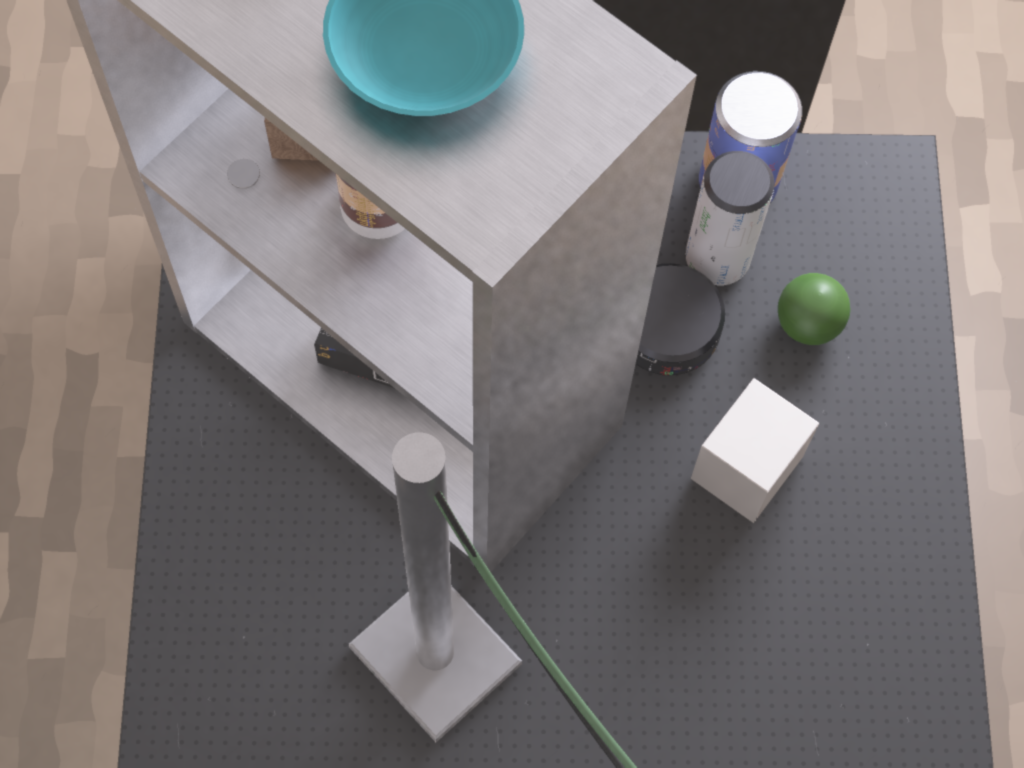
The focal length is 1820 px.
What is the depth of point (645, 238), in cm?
108.6
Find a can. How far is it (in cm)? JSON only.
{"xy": [729, 216], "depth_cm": 135.5}
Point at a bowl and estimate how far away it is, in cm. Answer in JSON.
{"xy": [423, 50], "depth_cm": 94.3}
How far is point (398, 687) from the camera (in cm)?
132.7
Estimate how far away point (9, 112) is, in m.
2.539
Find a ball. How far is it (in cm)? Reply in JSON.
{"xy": [813, 309], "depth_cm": 140.4}
